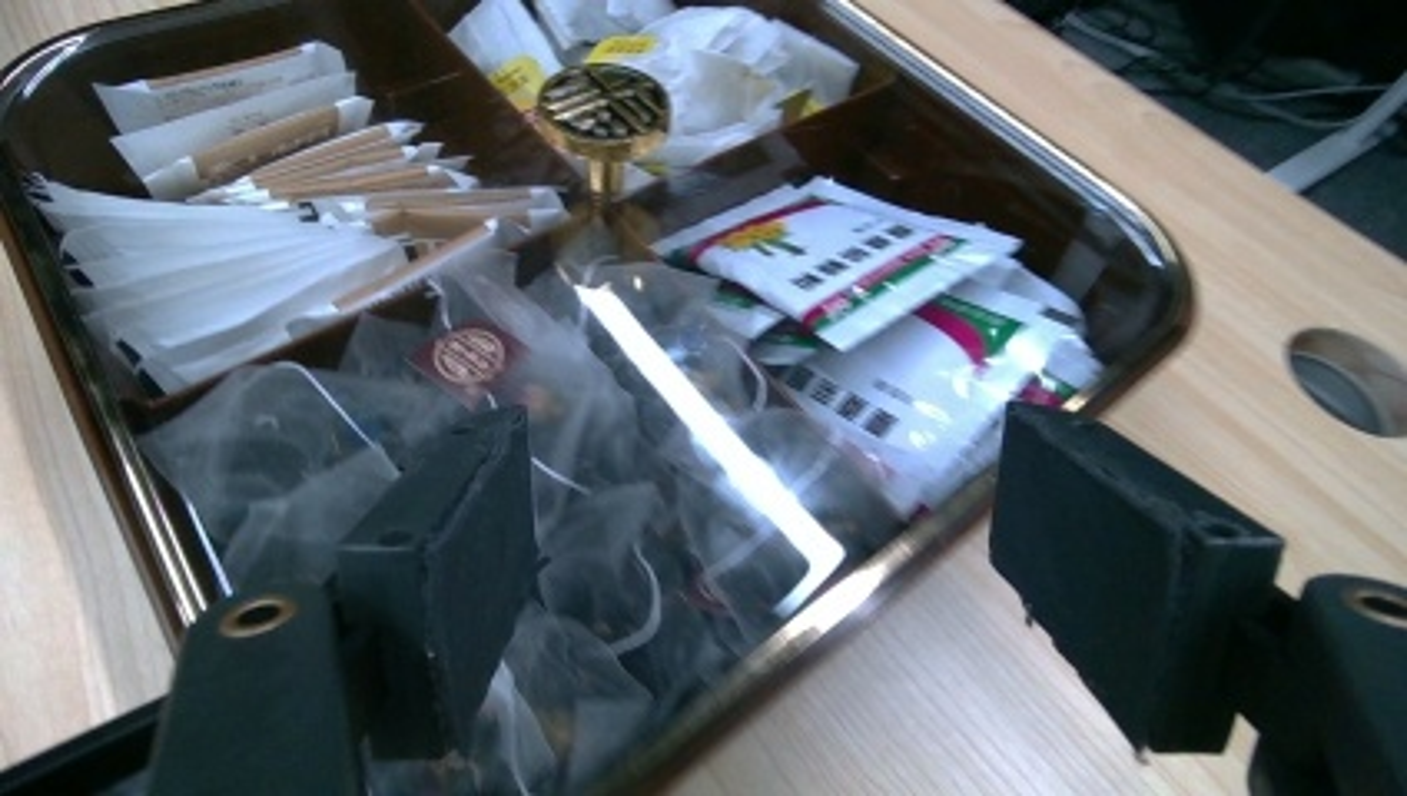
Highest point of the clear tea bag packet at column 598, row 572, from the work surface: 5.5 cm
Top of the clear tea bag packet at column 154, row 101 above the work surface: 5.0 cm
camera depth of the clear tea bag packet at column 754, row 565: 15.3 cm
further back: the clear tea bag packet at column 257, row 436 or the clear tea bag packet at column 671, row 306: the clear tea bag packet at column 671, row 306
